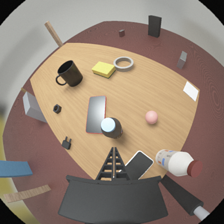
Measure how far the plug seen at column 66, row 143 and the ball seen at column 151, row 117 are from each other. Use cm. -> 31.2 cm
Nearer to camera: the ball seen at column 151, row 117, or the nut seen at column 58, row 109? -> The ball
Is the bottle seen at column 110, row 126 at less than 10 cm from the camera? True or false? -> False
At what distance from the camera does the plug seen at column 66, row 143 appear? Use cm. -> 28.8 cm
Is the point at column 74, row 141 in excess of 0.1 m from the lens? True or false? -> True
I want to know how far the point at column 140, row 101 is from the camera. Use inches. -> 12.2 in
